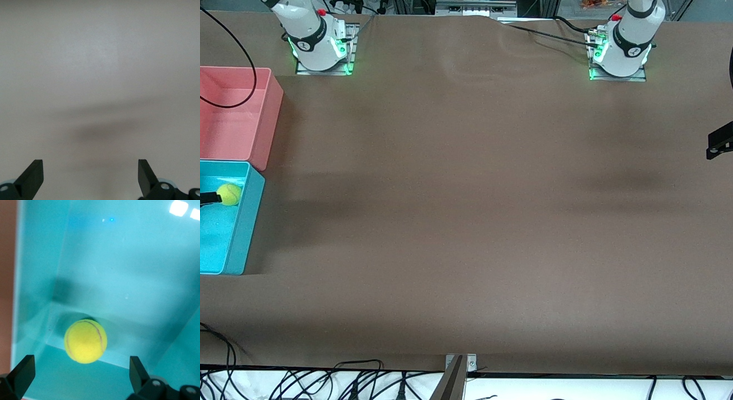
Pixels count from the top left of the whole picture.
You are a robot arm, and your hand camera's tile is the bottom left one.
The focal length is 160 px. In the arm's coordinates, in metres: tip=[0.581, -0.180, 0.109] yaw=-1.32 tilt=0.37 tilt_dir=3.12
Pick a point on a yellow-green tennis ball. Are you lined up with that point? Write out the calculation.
Yellow-green tennis ball: pixel (85, 340)
Where the gripper would land: (93, 307)
Gap right in the image ≈ -0.008 m
Gap up in the image ≈ -0.027 m
Image right, in the arm's axes = (cos(yaw), sin(yaw)) = (cos(-1.32), sin(-1.32)) = (0.248, -0.969)
Image up, in the arm's axes = (-sin(yaw), cos(yaw)) = (0.969, 0.248)
Move = gap right × image right + gap up × image up = -0.008 × (0.248, -0.969) + (-0.027) × (0.969, 0.248) = (-0.028, 0.001) m
Goal = tip + move = (0.581, -0.180) + (-0.028, 0.001) = (0.553, -0.179) m
Distance to move = √((-0.028)² + 0.001²) = 0.028 m
Lined up (within 0.02 m)? 0.028 ≥ 0.02, so no
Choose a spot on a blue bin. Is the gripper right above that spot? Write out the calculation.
Blue bin: pixel (135, 275)
Where the gripper would land: (93, 307)
Gap right in the image ≈ 0.059 m
Gap up in the image ≈ 0.056 m
Image right, in the arm's axes = (cos(yaw), sin(yaw)) = (cos(-1.32), sin(-1.32)) = (0.248, -0.969)
Image up, in the arm's axes = (-sin(yaw), cos(yaw)) = (0.969, 0.248)
Move = gap right × image right + gap up × image up = 0.059 × (0.248, -0.969) + 0.056 × (0.969, 0.248) = (0.069, -0.043) m
Goal = tip + move = (0.581, -0.180) + (0.069, -0.043) = (0.650, -0.223) m
Distance to move = √(0.069² + (-0.043)²) = 0.081 m
Lined up (within 0.02 m)? 0.081 ≥ 0.02, so no
